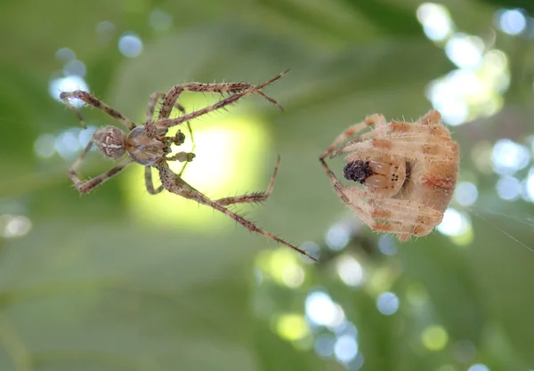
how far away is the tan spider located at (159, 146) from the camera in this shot about 74 millimeters
